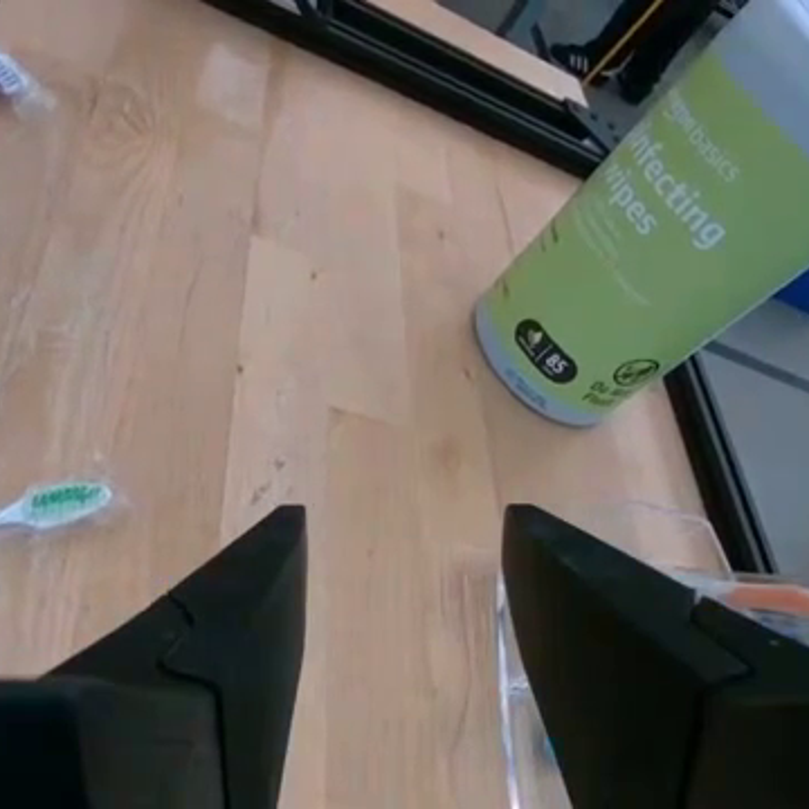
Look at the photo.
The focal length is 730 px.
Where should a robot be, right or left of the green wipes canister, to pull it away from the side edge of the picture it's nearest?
left
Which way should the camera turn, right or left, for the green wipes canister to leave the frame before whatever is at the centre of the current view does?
left
